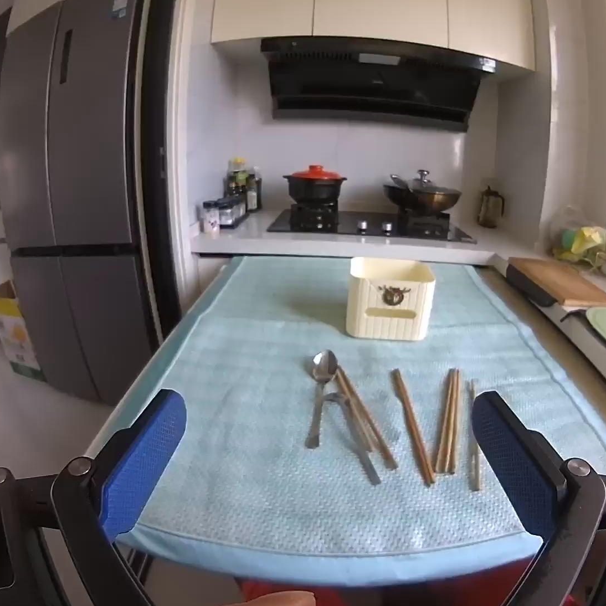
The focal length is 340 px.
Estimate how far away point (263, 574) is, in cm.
25.5
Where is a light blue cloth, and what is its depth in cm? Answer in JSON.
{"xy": [245, 502], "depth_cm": 32.0}
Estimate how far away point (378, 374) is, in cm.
55.1
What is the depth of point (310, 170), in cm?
125.9
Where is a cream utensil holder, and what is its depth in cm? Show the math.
Pixel: (389, 292)
Edges: (348, 296), (432, 302)
Span in the image = √((432 - 348)² + (302 - 296)²) = 84 px
True span ≈ 15.8 cm
Distance from the camera = focal length × true span / span in the image = 340 × 15.8 / 84 = 64.0 cm
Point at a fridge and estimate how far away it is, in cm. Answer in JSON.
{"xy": [66, 163], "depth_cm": 90.1}
